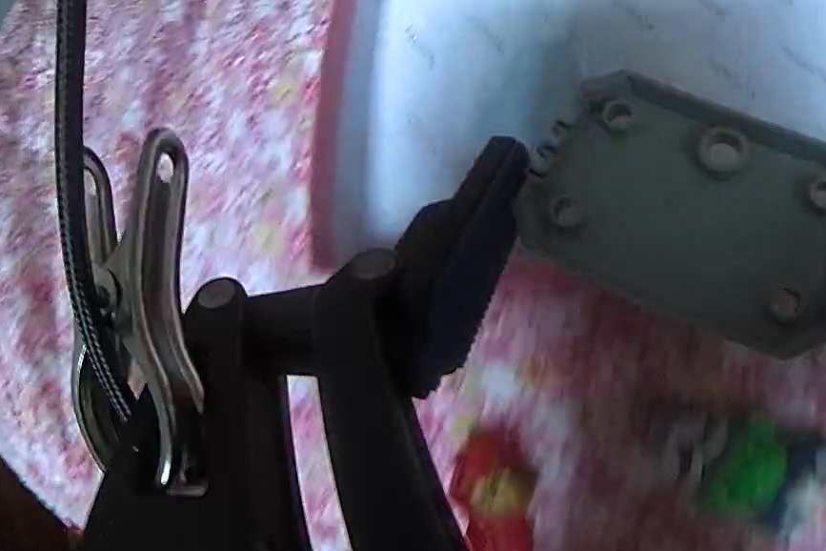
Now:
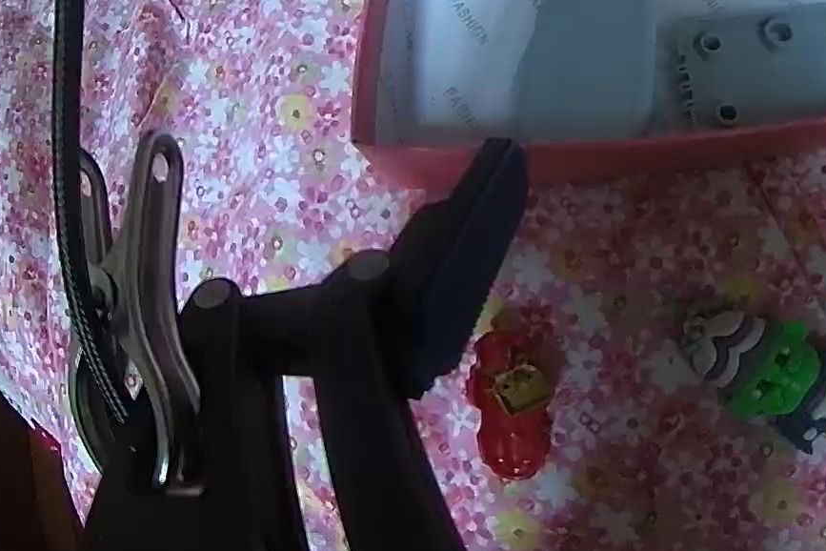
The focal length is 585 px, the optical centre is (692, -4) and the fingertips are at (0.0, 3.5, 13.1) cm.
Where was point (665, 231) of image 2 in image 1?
[626, 338]
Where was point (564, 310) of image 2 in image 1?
[535, 418]
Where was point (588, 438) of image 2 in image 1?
[569, 536]
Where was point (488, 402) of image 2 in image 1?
[473, 504]
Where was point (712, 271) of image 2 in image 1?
[675, 373]
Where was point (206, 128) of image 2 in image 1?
[190, 253]
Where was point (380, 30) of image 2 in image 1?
[332, 153]
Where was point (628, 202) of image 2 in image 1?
[587, 314]
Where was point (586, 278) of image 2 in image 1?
[554, 387]
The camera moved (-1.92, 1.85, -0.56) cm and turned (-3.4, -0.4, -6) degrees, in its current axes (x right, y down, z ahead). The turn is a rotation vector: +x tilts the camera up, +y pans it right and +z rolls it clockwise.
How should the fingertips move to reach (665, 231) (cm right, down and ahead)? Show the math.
Match in image 1: (626, 338)
Lens distortion: too large to triangulate
Depth ~ 15.3 cm
Right of the camera ~ -0.8 cm
Down from the camera ~ 6.5 cm
From the fingertips = (right, down, depth) - fingertips = (-0.8, 6.5, 15.3) - (0.0, 3.5, 13.1) = (-0.8, 3.0, 2.2) cm
Is that point where the fingertips would close? no
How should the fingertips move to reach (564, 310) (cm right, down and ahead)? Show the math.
Match in image 1: (535, 418)
Lens distortion: too large to triangulate
Depth ~ 13.7 cm
Right of the camera ~ -3.4 cm
Down from the camera ~ 8.4 cm
From the fingertips = (right, down, depth) - fingertips = (-3.4, 8.4, 13.7) - (0.0, 3.5, 13.1) = (-3.4, 4.9, 0.6) cm
Is that point where the fingertips would close? no
